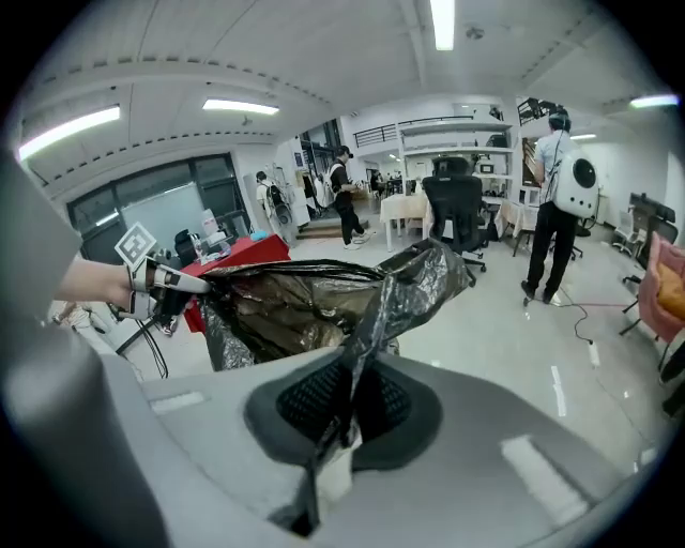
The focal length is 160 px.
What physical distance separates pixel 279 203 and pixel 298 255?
3.610 feet

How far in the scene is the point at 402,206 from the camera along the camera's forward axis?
195.0 centimetres

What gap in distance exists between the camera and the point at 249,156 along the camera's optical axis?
308.8 centimetres

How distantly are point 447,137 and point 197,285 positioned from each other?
9.197 metres

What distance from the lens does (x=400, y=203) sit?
1955 mm

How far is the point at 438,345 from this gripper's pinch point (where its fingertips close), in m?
1.167

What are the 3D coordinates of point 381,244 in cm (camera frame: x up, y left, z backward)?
(44.2, -59.0, -269.4)

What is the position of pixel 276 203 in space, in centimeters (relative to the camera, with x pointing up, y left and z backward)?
(130.8, 137.0, -290.8)

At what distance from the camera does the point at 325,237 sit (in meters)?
3.662

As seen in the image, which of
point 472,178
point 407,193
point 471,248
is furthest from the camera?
point 407,193

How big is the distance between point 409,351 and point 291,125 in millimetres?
4902

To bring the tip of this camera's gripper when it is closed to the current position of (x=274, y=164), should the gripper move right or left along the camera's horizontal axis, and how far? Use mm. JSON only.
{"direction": "left", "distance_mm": 1782}

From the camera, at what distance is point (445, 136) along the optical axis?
5.345 metres

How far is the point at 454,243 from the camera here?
1.264 meters

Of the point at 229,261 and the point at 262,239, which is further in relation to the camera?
the point at 262,239

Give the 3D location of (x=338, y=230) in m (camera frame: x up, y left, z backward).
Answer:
(0.907, 0.179, -3.610)

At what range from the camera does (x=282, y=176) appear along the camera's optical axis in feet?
11.765

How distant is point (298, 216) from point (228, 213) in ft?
5.672

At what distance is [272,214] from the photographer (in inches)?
117.25

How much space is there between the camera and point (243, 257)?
1007mm

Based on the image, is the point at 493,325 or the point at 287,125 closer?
the point at 493,325

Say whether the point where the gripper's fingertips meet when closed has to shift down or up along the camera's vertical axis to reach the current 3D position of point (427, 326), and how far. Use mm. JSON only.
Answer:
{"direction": "down", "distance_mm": 373}

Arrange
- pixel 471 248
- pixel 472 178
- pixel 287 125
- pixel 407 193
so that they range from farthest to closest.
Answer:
pixel 287 125
pixel 407 193
pixel 471 248
pixel 472 178

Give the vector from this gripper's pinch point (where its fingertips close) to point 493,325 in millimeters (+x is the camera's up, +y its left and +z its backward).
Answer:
(-367, -1124, -841)

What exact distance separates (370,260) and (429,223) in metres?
0.929

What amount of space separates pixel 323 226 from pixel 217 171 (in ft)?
9.514

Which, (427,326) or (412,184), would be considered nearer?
(427,326)
